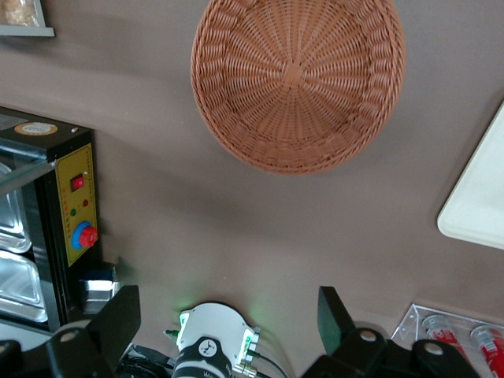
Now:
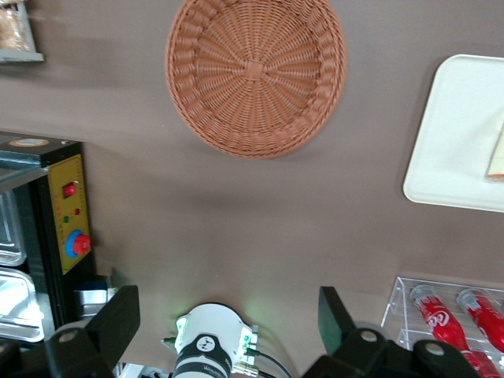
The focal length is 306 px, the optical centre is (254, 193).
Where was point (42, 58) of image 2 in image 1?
[52, 33]
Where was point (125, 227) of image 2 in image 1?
[134, 220]
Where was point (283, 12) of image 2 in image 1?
[336, 11]
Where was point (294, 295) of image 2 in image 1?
[301, 306]
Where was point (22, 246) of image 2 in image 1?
[27, 234]
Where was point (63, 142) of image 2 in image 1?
[73, 129]
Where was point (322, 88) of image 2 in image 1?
[368, 105]
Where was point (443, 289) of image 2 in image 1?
[459, 322]
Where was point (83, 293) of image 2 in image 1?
[88, 282]
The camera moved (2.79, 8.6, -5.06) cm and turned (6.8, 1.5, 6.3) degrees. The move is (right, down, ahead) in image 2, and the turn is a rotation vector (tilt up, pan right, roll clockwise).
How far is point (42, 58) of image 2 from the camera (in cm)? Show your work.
In image 1: (52, 33)
Lens distortion: small
Corrected for the turn = (52, 33) rotated by (-6.8, -1.5, -6.3) degrees = (37, 97)
Shift in y = 97 - 58 = 39 px
Pixels from centre = 97 - 193 = -96 px
Depth = (focal length × move down - pixels from centre × move ahead) / shift = (306 × 8.6 - (-96) × (-5.06)) / 39 = (2631.6 - 485.76) / 39 = 2145.84 / 39 = 55.0 cm
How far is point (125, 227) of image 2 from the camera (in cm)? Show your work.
In image 1: (134, 220)
Lens distortion: small
Corrected for the turn = (134, 220) rotated by (-6.8, -1.5, -6.3) degrees = (128, 272)
Shift in y = 272 - 227 = 45 px
Pixels from centre = 272 - 193 = 79 px
Depth = (focal length × move down - pixels from centre × move ahead) / shift = (306 × 8.6 - 79 × (-5.06)) / 45 = (2631.6 - (-399.74)) / 45 = 3031.34 / 45 = 67.4 cm
